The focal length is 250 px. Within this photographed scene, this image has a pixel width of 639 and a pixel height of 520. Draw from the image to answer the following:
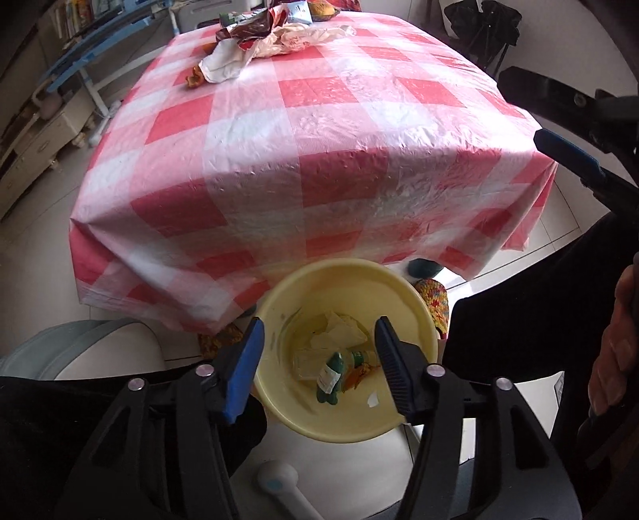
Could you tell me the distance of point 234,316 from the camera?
33.1cm

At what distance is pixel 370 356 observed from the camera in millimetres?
438

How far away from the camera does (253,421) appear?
0.256 m

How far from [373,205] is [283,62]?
0.175 meters

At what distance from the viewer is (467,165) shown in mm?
153

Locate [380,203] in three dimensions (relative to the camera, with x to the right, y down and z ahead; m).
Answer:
(0.049, -0.045, 0.187)

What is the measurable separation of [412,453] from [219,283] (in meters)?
0.519

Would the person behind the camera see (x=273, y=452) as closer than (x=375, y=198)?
No

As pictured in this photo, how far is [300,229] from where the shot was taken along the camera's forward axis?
204 millimetres

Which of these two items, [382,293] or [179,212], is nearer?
[179,212]

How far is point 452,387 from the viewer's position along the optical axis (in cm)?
6.2

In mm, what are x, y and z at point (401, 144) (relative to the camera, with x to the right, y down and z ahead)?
(52, -73, 137)

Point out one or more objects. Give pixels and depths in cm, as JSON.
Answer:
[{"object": "yellow bin", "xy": [423, 320], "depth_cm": 26.6}, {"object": "checked table", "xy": [320, 140], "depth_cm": 13.3}]

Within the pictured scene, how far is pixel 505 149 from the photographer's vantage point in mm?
145

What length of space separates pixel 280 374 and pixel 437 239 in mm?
299

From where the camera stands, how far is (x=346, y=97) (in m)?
0.157

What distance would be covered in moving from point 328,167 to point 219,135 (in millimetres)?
74

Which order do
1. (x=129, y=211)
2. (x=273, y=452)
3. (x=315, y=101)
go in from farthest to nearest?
(x=273, y=452) > (x=315, y=101) > (x=129, y=211)
